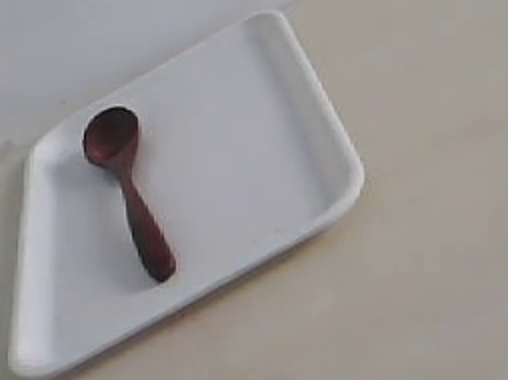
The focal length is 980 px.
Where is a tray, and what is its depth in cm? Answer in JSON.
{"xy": [271, 125], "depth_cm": 56.1}
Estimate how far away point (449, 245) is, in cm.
41.6
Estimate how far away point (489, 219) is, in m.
0.416
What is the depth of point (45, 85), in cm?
67.6
